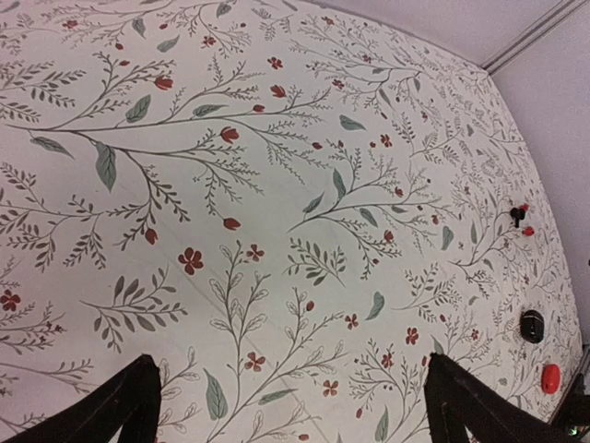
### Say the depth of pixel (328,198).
26.2 cm

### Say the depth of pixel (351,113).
31.3 cm

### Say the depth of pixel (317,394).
20.2 cm

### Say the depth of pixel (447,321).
27.8 cm

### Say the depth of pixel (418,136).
35.5 cm

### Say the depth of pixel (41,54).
18.8 cm

